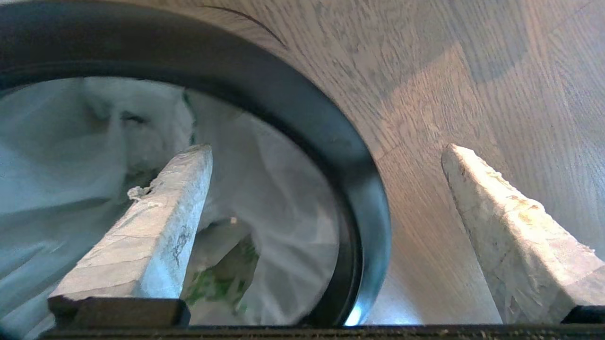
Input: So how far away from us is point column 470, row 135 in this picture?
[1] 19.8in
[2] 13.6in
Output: [1]
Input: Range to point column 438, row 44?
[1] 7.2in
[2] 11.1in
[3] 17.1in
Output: [3]
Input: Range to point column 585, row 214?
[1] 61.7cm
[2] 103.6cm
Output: [1]
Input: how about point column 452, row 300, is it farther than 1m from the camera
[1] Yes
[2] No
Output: [2]
